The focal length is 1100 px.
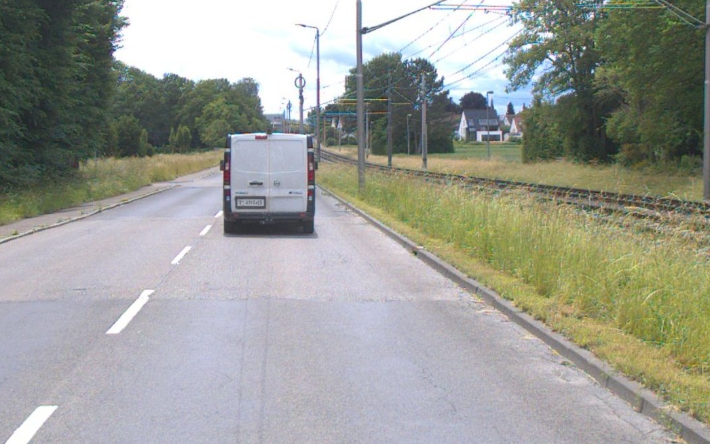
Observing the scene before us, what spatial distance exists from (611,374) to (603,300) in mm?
2136

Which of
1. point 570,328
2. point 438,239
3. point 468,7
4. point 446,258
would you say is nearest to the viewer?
point 570,328

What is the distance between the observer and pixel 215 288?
12.5 metres

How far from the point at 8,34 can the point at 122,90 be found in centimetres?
1951

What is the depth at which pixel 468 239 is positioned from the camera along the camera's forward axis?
53.6ft

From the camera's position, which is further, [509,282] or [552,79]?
[552,79]

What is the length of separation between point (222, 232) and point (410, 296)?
9.63 m

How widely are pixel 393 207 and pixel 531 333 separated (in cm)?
1728

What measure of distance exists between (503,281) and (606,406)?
535cm

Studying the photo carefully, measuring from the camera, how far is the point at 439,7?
115ft

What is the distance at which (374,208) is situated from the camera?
28.0 meters

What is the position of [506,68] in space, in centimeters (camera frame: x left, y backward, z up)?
(-1088, -7910, 1053)

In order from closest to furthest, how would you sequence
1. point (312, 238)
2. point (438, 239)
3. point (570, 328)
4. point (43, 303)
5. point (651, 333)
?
point (651, 333) → point (570, 328) → point (43, 303) → point (438, 239) → point (312, 238)

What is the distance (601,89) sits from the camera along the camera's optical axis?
229 ft

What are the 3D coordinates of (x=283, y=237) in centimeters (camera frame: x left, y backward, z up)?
(132, -2027, -28)

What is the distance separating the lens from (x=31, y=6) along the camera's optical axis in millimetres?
37183

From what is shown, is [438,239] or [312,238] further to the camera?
[312,238]

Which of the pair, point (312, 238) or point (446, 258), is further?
point (312, 238)

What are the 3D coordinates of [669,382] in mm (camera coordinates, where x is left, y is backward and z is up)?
(-2000, -7157, -970)

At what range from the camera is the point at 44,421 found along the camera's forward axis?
621 cm

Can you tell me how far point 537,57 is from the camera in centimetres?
7702

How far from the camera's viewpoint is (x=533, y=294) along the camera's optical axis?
11.3 meters

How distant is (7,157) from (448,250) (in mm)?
22999
